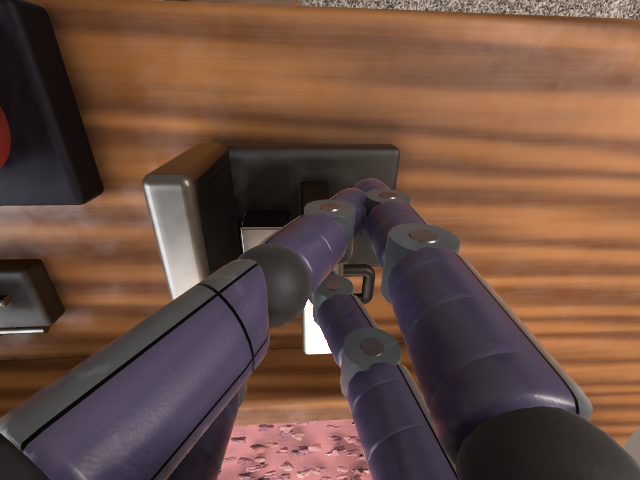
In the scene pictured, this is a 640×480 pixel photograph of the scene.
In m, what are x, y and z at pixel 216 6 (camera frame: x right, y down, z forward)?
(-0.100, -0.225, 0.292)

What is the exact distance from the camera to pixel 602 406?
2.099 feet

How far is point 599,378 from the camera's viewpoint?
59.5cm

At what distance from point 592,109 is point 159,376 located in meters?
0.498

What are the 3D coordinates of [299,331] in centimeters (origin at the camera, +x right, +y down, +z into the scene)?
(-3.3, 14.6, 48.2)

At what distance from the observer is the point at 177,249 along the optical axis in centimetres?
21.9

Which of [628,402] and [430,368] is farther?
[628,402]

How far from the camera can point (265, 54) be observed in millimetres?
309

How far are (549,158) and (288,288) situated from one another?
442 millimetres

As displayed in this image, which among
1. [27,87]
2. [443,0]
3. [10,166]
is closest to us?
[27,87]

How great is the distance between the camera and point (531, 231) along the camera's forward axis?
16.88 inches

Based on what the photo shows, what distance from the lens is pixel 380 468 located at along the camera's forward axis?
0.260 feet

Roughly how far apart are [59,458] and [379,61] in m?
0.367

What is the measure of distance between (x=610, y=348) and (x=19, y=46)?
917 mm

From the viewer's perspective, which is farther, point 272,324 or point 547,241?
point 547,241

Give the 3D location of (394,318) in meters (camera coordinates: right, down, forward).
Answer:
(0.119, 0.126, 0.484)

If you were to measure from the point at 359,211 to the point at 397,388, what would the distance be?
0.213 ft

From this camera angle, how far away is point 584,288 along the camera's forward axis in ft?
1.591

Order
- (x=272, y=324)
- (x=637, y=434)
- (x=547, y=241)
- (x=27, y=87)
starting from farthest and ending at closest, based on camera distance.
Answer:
(x=637, y=434) → (x=547, y=241) → (x=27, y=87) → (x=272, y=324)

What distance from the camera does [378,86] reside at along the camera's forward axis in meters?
0.330

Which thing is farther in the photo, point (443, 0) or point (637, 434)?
point (637, 434)

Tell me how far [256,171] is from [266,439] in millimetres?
518

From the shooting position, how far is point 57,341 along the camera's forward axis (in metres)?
0.456
